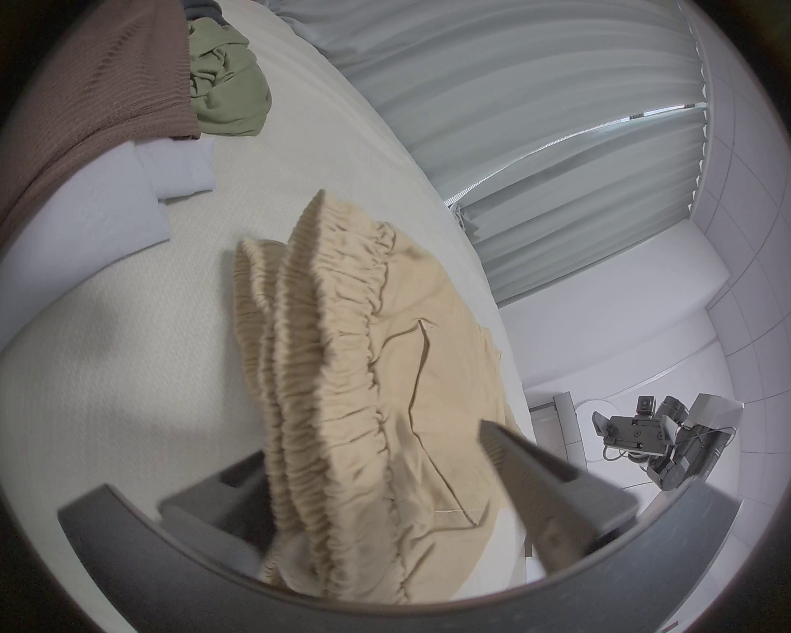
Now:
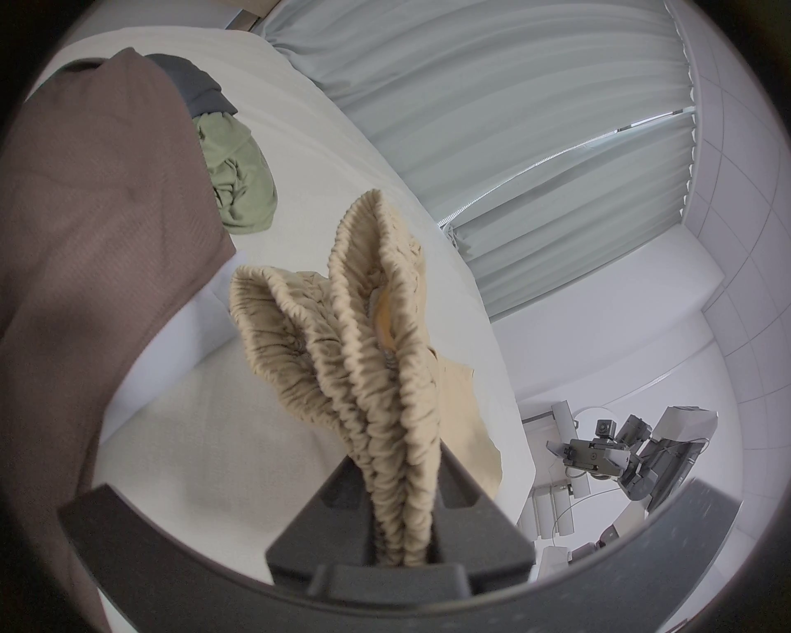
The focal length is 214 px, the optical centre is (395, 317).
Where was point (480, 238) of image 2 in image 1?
[488, 220]
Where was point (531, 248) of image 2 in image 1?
[540, 233]
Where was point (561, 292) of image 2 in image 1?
[568, 281]
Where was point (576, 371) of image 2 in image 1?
[581, 362]
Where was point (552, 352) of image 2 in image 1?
[556, 341]
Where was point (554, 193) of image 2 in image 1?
[566, 175]
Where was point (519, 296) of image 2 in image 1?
[525, 283]
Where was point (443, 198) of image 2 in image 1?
[452, 174]
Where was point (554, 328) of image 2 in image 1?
[559, 317]
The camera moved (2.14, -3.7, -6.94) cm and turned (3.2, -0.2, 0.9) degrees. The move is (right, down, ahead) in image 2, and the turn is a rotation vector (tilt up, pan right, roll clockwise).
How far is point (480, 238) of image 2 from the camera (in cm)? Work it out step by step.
Same point in image 1: (488, 220)
Lens distortion: too large to triangulate
Depth by eye ≈ 138.9 cm
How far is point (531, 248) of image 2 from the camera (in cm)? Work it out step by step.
Same point in image 1: (540, 233)
Lens distortion: too large to triangulate
Depth by eye ≈ 146.4 cm
